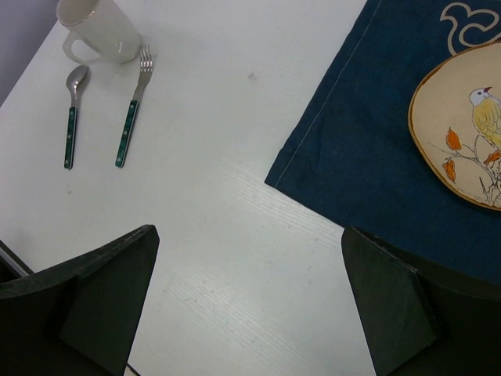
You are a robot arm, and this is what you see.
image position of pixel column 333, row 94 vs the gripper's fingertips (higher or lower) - Higher
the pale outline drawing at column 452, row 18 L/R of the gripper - Right
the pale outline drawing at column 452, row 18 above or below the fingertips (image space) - Above
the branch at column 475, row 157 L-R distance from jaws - 25.5cm to the right
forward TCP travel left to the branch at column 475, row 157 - 17.0cm
